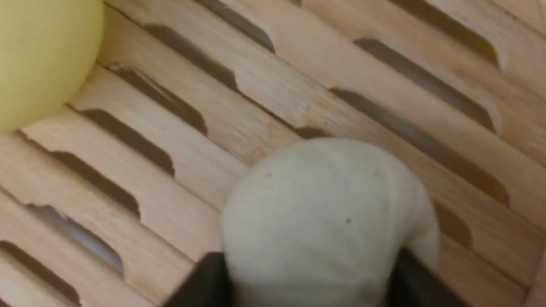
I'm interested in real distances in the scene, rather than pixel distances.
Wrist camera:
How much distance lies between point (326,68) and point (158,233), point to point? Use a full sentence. Going straight from point (326,68) to point (158,233) covers 65 mm.
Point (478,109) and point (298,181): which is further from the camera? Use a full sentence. Between point (478,109) and point (298,181), the one lying at greater depth is point (478,109).
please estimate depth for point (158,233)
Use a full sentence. The distance from the camera to point (158,233) comes out to 142 mm.
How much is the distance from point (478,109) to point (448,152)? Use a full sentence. Point (448,152) lies at a distance from point (478,109) of about 15 mm.
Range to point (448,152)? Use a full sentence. The camera sees point (448,152) at a depth of 147 mm.
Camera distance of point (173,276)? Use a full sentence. In this image, the depth of point (173,276) is roughly 140 mm.
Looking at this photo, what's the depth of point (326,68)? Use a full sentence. The z-distance from the camera to point (326,68) is 148 mm.
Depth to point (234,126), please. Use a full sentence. From the lens, point (234,126) is about 144 mm away.
